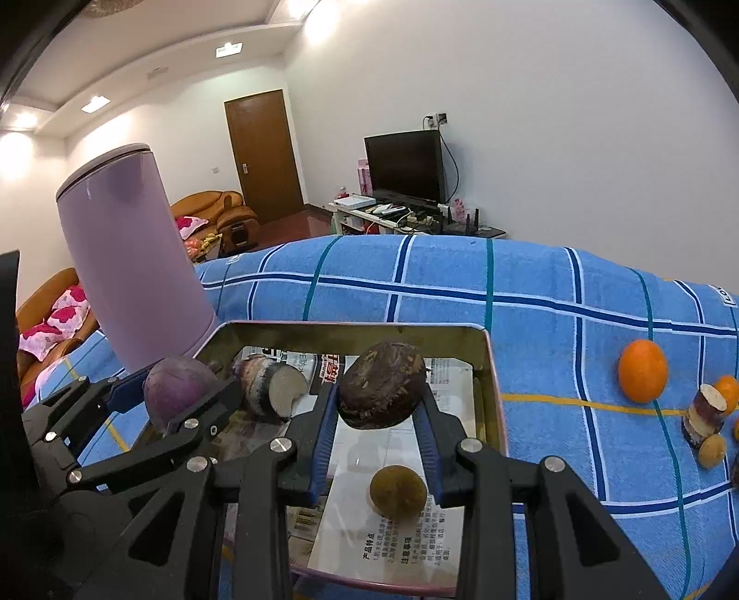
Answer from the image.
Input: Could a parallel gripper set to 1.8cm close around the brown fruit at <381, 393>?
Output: nope
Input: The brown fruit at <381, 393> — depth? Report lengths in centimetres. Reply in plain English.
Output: Relative to the camera, the brown fruit at <381, 393> sits at a depth of 10.0cm.
